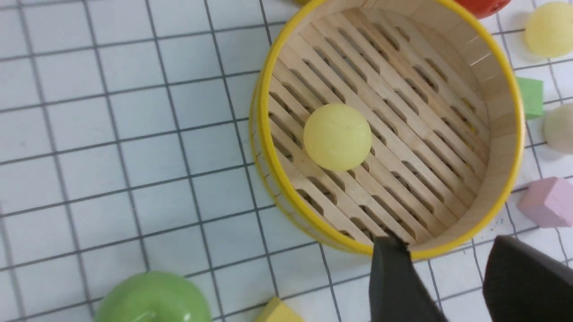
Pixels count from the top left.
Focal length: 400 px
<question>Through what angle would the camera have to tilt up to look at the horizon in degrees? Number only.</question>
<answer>76</answer>
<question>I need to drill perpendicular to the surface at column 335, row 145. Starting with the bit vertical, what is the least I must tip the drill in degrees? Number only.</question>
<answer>7</answer>
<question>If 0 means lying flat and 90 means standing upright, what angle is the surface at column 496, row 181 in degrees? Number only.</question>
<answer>89</answer>
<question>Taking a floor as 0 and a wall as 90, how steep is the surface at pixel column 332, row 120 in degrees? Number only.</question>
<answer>16</answer>
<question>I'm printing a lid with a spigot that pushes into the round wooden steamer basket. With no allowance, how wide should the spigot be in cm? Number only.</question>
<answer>20.9</answer>
